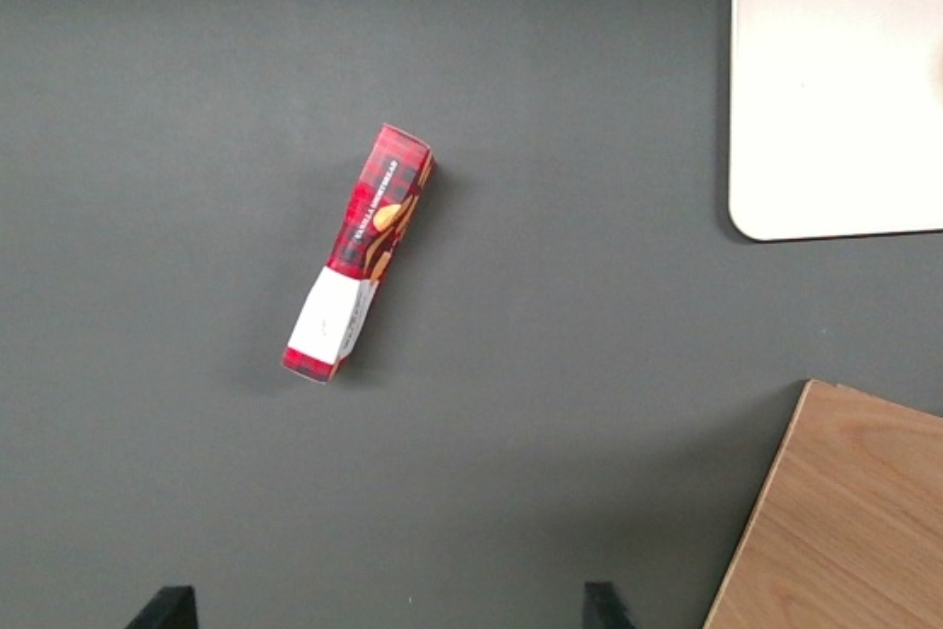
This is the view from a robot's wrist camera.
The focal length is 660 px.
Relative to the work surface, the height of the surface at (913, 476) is 16.6 cm.
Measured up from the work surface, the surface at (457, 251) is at 0.0 cm.
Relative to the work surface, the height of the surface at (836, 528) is 12.2 cm.
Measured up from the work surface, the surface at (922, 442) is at 15.9 cm.
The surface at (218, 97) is 0.0 cm above the work surface.
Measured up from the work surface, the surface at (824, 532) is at 11.1 cm.
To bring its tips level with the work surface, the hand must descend 47.8 cm.
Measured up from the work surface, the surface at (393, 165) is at 10.2 cm.
